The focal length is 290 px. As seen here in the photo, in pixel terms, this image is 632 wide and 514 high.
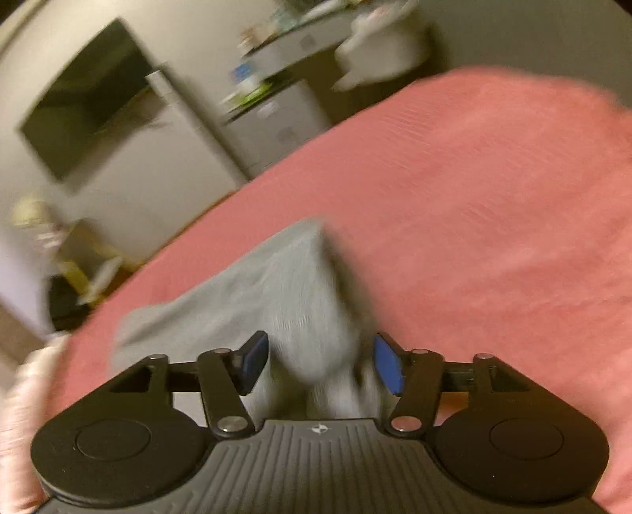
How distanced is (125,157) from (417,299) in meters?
1.88

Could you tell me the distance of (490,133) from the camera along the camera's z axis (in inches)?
11.87

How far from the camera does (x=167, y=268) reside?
1.628ft

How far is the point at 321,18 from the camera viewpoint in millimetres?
1013

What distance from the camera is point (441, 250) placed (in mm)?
241

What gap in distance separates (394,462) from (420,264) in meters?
0.21

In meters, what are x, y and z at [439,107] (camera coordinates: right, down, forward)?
(0.193, -0.261, 0.396)

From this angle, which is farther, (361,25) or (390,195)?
(361,25)

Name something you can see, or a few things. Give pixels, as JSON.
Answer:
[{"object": "pants", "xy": [284, 300]}, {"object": "dark screen", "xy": [87, 94]}]

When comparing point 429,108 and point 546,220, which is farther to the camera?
point 429,108

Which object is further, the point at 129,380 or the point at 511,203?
the point at 511,203

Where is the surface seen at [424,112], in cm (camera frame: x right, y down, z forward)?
(17.0, -25.4, 40.7)

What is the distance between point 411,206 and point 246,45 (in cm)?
152.5

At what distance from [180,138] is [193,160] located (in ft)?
0.53

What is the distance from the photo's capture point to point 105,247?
64.29 inches

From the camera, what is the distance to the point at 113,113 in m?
1.19

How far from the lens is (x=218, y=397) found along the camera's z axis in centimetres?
6.8

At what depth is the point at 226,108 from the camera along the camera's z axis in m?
1.38
